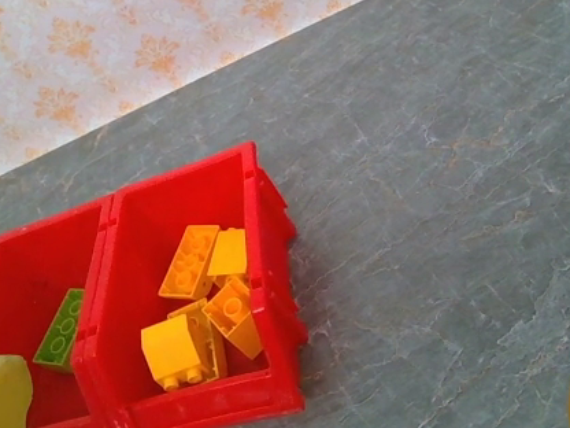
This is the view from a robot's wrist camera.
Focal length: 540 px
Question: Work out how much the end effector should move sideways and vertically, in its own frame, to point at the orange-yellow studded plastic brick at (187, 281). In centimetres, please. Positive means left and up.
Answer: +8.5, -16.9

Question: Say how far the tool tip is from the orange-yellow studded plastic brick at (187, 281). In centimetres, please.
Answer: 32.1

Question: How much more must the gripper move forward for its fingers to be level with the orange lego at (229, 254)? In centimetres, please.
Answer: 26.0

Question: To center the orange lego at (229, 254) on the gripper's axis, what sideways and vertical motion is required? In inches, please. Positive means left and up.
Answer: +2.1, -5.7

